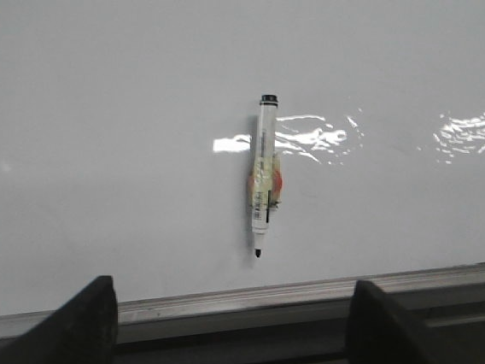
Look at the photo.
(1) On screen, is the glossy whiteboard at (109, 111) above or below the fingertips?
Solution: above
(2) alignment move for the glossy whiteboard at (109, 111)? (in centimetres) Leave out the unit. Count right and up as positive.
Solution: [-10.0, 0.8]
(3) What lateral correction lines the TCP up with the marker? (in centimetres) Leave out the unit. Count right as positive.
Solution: 2.6
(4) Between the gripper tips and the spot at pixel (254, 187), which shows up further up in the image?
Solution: the spot at pixel (254, 187)
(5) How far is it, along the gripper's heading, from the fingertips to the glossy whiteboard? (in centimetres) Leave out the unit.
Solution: 25.7
